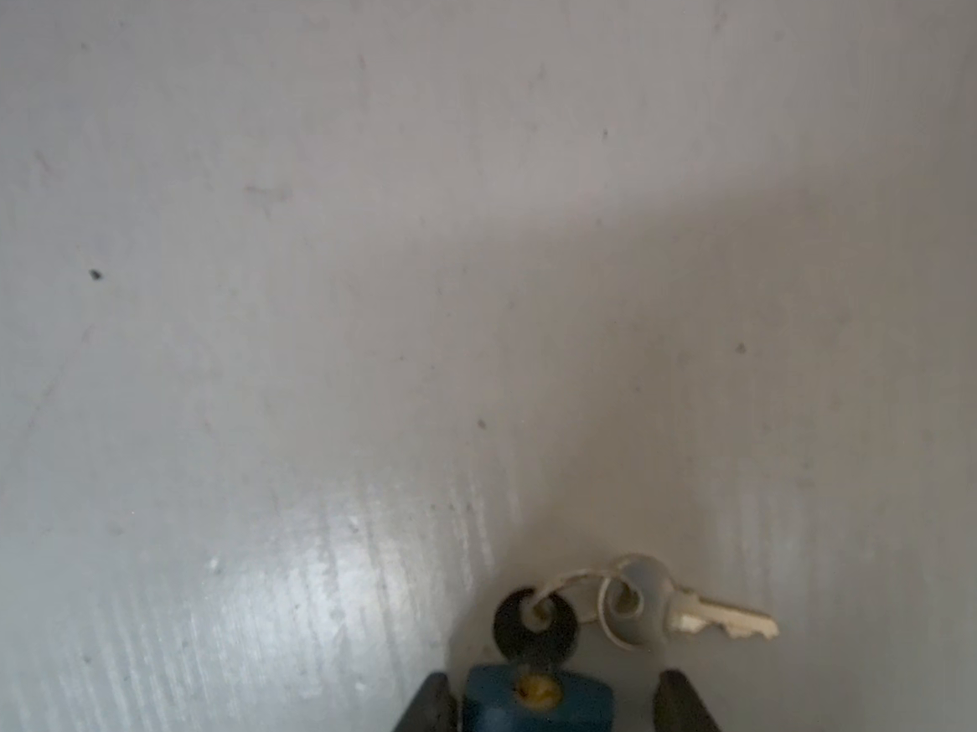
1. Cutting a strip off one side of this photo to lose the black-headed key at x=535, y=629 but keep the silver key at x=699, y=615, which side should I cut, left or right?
left
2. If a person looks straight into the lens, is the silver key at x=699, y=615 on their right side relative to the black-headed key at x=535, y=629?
no
